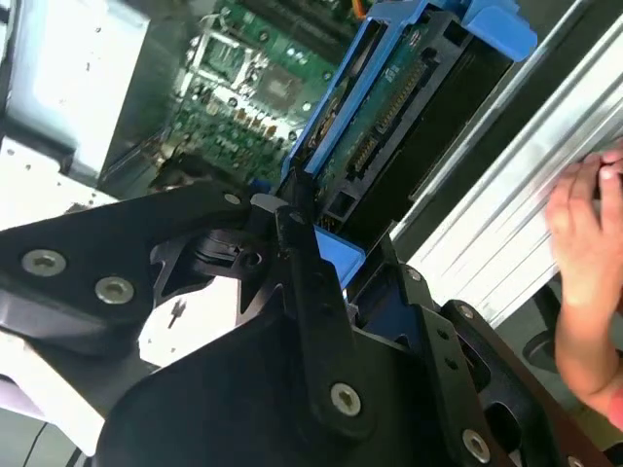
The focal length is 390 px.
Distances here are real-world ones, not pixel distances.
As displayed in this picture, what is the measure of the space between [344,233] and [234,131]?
1.126 ft

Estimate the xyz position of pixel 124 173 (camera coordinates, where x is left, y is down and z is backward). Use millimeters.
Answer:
(173, -54, -358)

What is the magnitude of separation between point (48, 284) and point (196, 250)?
4.3 cm

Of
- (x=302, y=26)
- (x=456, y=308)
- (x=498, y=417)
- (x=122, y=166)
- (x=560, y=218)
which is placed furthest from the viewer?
(x=560, y=218)

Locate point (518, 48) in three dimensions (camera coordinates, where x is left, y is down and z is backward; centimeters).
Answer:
(-5.3, -4.7, -9.7)

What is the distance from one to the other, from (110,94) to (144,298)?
0.273 m

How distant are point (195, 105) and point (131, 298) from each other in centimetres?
40.0

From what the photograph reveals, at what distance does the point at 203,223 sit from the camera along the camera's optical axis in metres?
0.097

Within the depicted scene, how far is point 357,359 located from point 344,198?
0.207ft

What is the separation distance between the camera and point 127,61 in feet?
0.897

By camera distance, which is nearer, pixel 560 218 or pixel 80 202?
pixel 80 202

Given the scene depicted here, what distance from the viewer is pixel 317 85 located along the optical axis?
1.344 ft

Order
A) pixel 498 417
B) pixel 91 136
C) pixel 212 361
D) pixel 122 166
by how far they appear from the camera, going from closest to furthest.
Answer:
pixel 212 361, pixel 498 417, pixel 91 136, pixel 122 166

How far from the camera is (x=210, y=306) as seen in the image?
59.6 centimetres

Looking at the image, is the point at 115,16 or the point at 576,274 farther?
the point at 576,274

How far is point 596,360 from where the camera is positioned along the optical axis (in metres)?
0.563

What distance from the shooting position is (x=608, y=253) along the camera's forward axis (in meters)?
0.449

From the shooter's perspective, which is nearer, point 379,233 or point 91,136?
point 379,233

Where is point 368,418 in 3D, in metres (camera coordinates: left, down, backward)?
(-0.009, 0.030, -0.062)

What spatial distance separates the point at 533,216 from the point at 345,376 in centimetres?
51.9

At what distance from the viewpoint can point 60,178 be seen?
30.7 cm

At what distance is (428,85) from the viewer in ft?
0.348

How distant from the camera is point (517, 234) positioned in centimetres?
51.3
